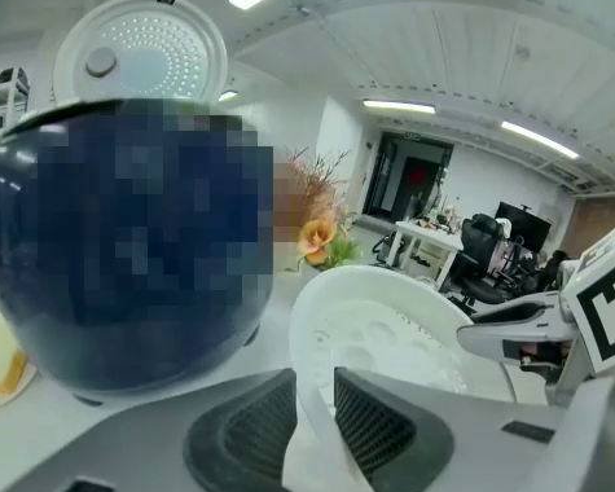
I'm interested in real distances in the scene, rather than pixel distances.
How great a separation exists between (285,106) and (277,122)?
0.321m

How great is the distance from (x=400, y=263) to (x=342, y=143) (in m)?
2.503

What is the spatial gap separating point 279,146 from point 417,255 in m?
3.300

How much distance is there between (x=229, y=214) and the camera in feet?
0.350

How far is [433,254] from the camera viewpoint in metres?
3.109

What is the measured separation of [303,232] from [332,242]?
49 mm

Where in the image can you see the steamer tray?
(391, 335)

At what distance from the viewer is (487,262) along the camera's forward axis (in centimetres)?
165.4

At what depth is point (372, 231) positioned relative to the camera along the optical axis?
472.9 centimetres

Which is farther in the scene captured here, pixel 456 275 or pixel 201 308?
pixel 456 275

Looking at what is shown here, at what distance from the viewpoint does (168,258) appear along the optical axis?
0.085 m

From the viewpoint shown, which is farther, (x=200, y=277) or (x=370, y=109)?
(x=370, y=109)

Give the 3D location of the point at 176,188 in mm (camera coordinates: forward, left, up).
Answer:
(82, 61, 29)

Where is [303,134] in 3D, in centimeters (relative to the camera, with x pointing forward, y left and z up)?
(319.1, 7.4, 193.3)

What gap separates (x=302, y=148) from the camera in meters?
3.260

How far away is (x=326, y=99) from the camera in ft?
9.368

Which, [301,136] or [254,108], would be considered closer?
[301,136]

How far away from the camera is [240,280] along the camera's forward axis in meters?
0.121
